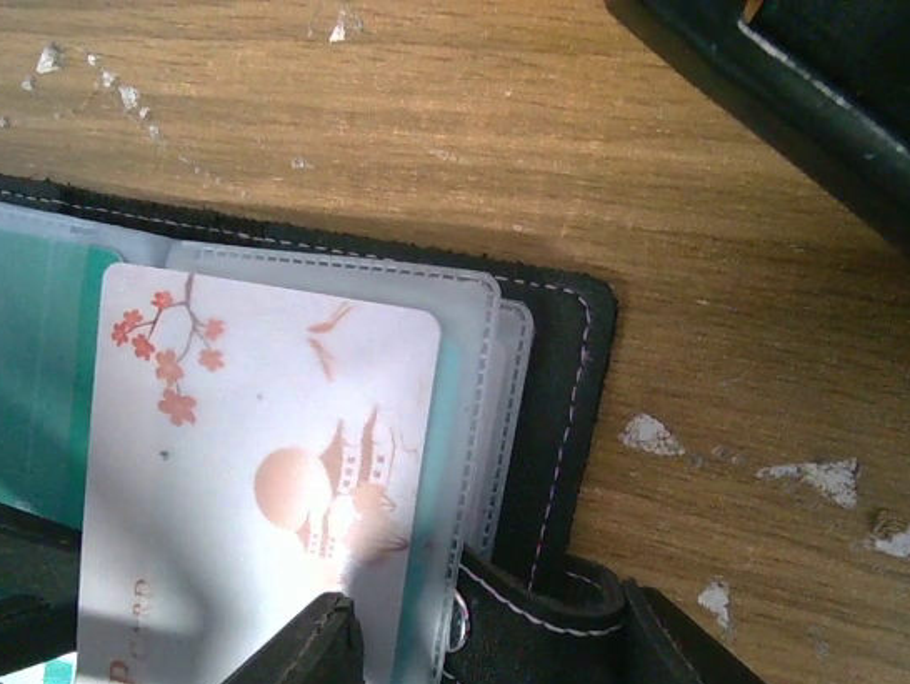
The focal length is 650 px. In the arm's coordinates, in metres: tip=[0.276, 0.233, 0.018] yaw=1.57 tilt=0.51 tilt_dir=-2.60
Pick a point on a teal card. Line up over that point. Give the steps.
Teal card: pixel (25, 291)
Where the gripper would land: (489, 627)
Error right in the picture ≈ -0.082 m
Error up in the picture ≈ 0.053 m
Picture right, in the arm's axes = (cos(yaw), sin(yaw)) = (cos(1.57), sin(1.57)) = (0.001, 1.000)
Picture up, in the arm's axes = (-sin(yaw), cos(yaw)) = (-1.000, 0.001)
Move = error right · picture right + error up · picture up = -0.082 · (0.001, 1.000) + 0.053 · (-1.000, 0.001) = (-0.053, -0.082) m
Target = tip + move = (0.276, 0.233) + (-0.053, -0.082) = (0.223, 0.151) m
Length of the move = √((-0.053)² + (-0.082)²) = 0.098 m
Lined up before the move (within 0.02 m)? 0.098 ≥ 0.02, so no
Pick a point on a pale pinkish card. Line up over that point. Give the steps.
Pale pinkish card: pixel (259, 417)
Where the gripper would land: (489, 627)
Error right in the picture ≈ -0.033 m
Error up in the picture ≈ 0.031 m
Picture right, in the arm's axes = (cos(yaw), sin(yaw)) = (cos(1.57), sin(1.57)) = (0.001, 1.000)
Picture up, in the arm's axes = (-sin(yaw), cos(yaw)) = (-1.000, 0.001)
Move = error right · picture right + error up · picture up = -0.033 · (0.001, 1.000) + 0.031 · (-1.000, 0.001) = (-0.031, -0.033) m
Target = tip + move = (0.276, 0.233) + (-0.031, -0.033) = (0.245, 0.200) m
Length of the move = √((-0.031)² + (-0.033)²) = 0.045 m
Lined up before the move (within 0.02 m)? 0.045 ≥ 0.02, so no
